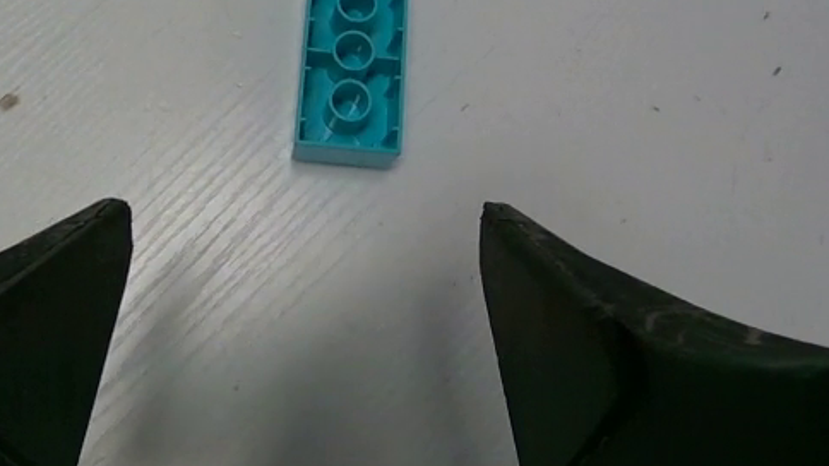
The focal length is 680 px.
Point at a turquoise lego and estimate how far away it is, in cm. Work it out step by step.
Position in the image: (357, 7)
Opposite edges: (302, 55), (404, 64)
Apparent size = sqrt((404 - 302)**2 + (64 - 55)**2) = 102 px
True size ~ 3.2 cm
Depth = focal length * true size / apparent size = 680 * 3.2 / 102 = 21.3 cm
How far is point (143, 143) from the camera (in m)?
0.214
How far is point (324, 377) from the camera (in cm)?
20.1
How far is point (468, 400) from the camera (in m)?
0.203
